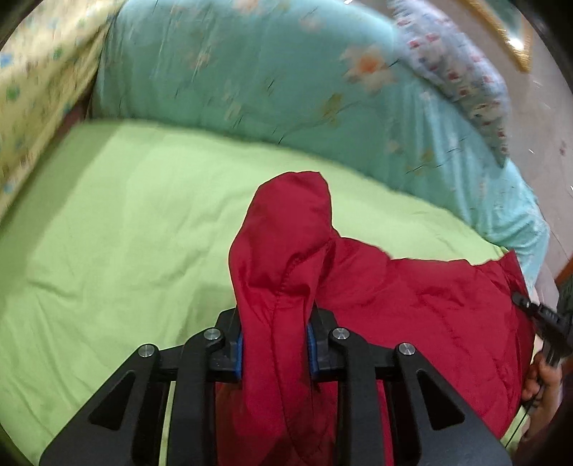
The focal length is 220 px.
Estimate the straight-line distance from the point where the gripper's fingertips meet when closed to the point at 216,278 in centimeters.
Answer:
12.7

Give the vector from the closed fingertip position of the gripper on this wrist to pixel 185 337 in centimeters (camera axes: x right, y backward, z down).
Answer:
(-8.6, -5.2, 6.3)

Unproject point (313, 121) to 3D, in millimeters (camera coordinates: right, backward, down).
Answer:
(68, -368, -209)

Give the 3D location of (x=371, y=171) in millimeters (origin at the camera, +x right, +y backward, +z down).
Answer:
(211, -444, -139)

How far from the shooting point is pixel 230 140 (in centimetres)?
38.8

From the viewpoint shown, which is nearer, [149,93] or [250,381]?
[250,381]

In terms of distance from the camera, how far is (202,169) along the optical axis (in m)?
0.324

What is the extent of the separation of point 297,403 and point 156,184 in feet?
1.028

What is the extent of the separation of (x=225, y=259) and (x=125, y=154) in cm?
26.5

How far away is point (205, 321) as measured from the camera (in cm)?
20.2

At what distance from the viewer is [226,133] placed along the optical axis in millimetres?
390

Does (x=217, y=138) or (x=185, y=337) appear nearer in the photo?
(x=185, y=337)

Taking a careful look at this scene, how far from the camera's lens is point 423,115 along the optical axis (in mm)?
343

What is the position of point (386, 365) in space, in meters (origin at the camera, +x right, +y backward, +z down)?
(0.039, -0.061, 0.046)

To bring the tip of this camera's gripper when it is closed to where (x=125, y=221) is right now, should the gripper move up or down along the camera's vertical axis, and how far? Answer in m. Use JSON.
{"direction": "up", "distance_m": 0.052}

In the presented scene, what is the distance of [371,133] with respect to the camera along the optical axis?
1.244ft

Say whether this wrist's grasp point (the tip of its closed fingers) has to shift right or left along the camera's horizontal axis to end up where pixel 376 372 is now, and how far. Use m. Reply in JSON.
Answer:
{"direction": "right", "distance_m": 0.036}

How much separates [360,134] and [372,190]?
121mm

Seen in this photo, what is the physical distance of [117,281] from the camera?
0.619ft

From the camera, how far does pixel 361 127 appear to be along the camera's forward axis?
14.61 inches

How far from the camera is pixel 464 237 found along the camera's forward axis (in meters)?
0.467

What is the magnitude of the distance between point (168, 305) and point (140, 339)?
0.158ft

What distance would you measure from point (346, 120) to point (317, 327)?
15.52 inches

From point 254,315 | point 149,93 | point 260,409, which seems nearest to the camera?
point 260,409

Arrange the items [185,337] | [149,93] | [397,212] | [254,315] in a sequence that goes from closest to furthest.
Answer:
[254,315] → [185,337] → [149,93] → [397,212]

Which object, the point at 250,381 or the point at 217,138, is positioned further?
the point at 217,138
